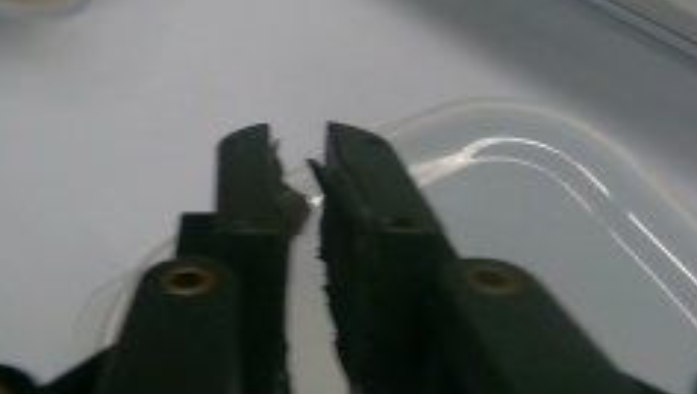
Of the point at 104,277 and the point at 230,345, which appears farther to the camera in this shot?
the point at 104,277

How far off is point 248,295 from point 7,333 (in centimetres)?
14.1

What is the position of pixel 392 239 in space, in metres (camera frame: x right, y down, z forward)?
(0.005, 0.005, 0.078)

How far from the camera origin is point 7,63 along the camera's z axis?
0.227 m

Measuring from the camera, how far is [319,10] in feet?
0.777

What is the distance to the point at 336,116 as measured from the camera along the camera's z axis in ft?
0.706

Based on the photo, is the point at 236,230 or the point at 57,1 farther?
the point at 57,1

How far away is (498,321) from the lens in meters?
0.069

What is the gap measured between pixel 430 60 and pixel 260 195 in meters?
0.153

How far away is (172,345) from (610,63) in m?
0.201

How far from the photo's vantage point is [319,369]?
0.179m

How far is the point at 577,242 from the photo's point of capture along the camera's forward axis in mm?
198

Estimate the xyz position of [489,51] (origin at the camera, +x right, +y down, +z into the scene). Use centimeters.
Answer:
(4.8, -5.0, 22.7)

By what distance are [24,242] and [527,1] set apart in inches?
7.58

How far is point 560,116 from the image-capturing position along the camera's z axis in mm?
214

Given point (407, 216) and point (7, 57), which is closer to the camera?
point (407, 216)

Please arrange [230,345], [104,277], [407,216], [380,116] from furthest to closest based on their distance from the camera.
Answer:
[380,116] > [104,277] > [407,216] > [230,345]

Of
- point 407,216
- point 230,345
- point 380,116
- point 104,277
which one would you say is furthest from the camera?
point 380,116

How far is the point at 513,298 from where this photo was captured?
0.073 metres

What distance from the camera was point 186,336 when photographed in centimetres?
6.2

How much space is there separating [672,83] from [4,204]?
221 millimetres

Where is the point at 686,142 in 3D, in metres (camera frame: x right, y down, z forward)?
(0.100, -0.017, 0.210)
